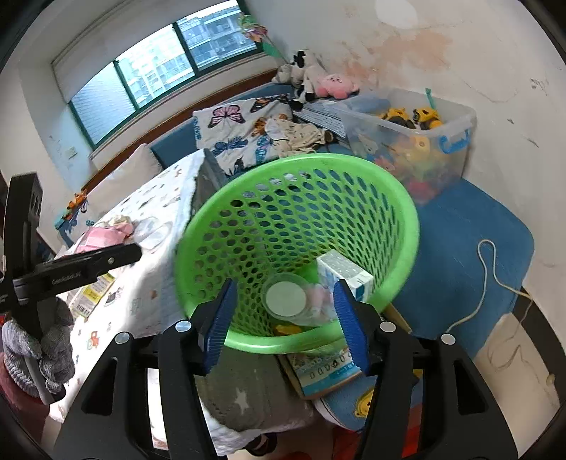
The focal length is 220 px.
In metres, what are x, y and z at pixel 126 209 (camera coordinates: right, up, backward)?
(-0.459, 0.054, -0.510)

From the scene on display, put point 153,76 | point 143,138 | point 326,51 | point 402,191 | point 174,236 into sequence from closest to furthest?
point 402,191
point 174,236
point 326,51
point 143,138
point 153,76

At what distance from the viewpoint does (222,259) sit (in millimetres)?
306

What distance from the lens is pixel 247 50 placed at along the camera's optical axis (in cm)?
159.2

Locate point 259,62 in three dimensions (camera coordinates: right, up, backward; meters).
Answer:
(-0.237, 1.544, -1.599)

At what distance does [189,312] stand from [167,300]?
5.2 centimetres

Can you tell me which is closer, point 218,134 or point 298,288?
point 298,288

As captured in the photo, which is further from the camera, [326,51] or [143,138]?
[143,138]

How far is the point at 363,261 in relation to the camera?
0.360 meters

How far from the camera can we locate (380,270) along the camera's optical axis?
0.287 meters

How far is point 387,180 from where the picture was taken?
0.224 m

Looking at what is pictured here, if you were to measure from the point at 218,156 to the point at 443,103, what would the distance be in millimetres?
1112

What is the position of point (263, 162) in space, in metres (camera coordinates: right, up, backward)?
(-0.114, 0.340, -1.101)

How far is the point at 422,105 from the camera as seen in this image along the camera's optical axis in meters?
0.582

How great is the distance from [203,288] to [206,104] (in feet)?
5.156

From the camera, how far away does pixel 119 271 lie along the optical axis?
0.966 feet

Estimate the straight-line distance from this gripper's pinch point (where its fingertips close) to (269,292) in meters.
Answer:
0.276

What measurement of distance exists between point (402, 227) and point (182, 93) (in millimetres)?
2093

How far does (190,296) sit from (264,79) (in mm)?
1676

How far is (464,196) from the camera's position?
0.509 meters

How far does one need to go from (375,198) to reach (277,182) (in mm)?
153

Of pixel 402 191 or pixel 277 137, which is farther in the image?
pixel 277 137

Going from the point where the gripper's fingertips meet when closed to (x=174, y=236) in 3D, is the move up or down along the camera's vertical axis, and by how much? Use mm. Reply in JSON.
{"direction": "up", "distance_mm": 25}

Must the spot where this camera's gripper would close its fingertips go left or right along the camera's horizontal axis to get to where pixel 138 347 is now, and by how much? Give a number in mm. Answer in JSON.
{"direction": "left", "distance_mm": 59}

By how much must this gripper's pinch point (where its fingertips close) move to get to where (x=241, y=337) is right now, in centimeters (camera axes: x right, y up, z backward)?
(-3.4, -4.7, -2.1)

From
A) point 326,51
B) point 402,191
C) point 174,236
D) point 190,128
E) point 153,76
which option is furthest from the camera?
point 153,76

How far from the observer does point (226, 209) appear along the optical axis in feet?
1.037
